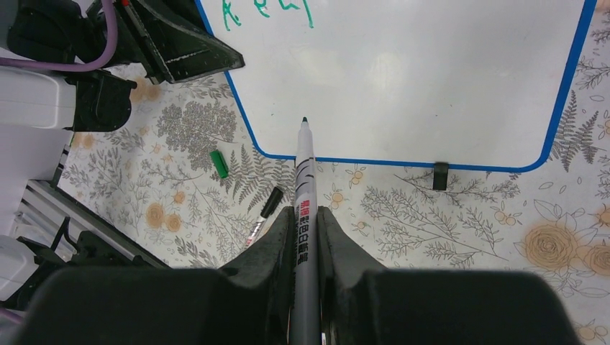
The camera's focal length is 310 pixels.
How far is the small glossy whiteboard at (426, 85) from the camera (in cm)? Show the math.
Physical span ≈ 29.5 cm
Edges: (231, 85), (569, 85)
Apparent span = 569 - 231 = 338 px
Depth = focal length * physical span / apparent span = 310 * 29.5 / 338 = 27.1 cm
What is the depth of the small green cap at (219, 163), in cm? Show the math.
Physical span ≈ 4.0 cm
Edges: (214, 151), (226, 177)
Apparent span = sqrt((226 - 214)^2 + (177 - 151)^2) = 29 px
Depth = focal length * physical span / apparent span = 310 * 4.0 / 29 = 42.8 cm
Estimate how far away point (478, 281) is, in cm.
3.2
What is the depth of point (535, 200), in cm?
29.8
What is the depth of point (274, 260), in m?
0.082
